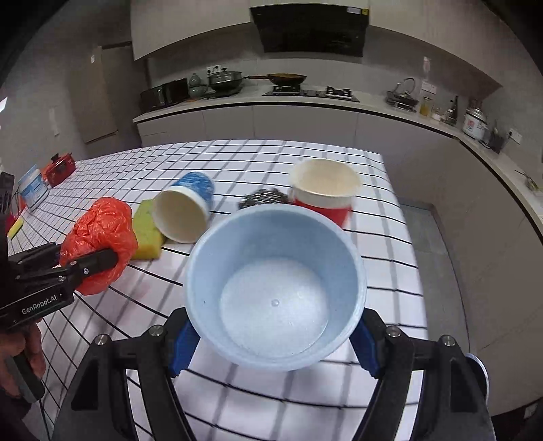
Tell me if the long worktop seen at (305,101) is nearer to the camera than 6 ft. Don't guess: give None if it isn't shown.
Yep
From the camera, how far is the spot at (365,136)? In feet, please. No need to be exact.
4
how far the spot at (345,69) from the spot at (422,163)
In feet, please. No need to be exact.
3
